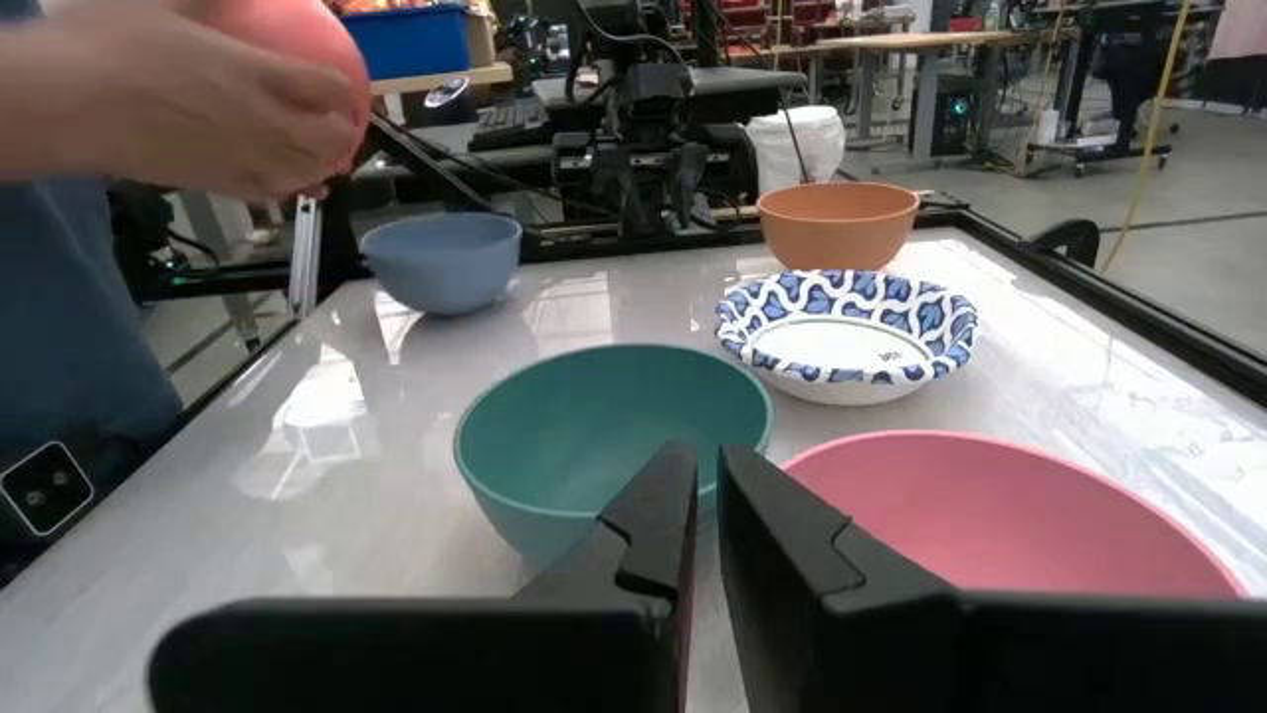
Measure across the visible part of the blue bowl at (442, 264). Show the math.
Actual size ≈ 14.4 cm
Edges: (369, 263), (517, 263)
Size in pixels = 517 - 369 = 148 px
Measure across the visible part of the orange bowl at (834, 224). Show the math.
Actual size ≈ 13.4 cm
Edges: (763, 225), (911, 225)
Size in pixels = 911 - 763 = 148 px
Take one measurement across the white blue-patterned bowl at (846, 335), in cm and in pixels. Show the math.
Actual size ≈ 17.7 cm
Edges: (717, 337), (976, 337)
Size in pixels = 976 - 717 = 259 px
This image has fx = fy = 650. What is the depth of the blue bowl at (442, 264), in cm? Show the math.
Distance = focal length * actual size / size in pixels = 650 * 14.4 / 148 = 63.2 cm
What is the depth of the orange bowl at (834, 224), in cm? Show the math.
Distance = focal length * actual size / size in pixels = 650 * 13.4 / 148 = 58.9 cm
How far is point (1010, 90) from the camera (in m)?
5.228
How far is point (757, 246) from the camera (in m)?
0.803
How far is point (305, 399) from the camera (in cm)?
53.3
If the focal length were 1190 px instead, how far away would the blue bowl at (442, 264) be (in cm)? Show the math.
Distance = focal length * actual size / size in pixels = 1190 * 14.4 / 148 = 115.8 cm
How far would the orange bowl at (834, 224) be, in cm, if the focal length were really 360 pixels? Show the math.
Distance = focal length * actual size / size in pixels = 360 * 13.4 / 148 = 32.6 cm
